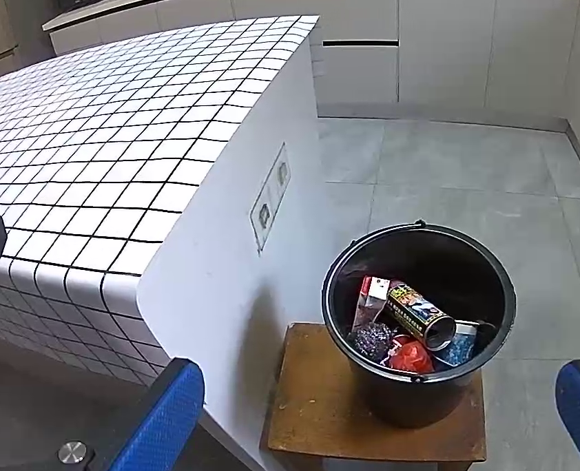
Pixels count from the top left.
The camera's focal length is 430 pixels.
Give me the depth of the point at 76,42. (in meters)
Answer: 2.12m
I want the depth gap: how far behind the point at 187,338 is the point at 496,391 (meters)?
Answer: 0.58m
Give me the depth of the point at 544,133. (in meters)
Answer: 1.82m
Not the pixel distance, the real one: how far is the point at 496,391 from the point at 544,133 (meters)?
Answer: 1.46m
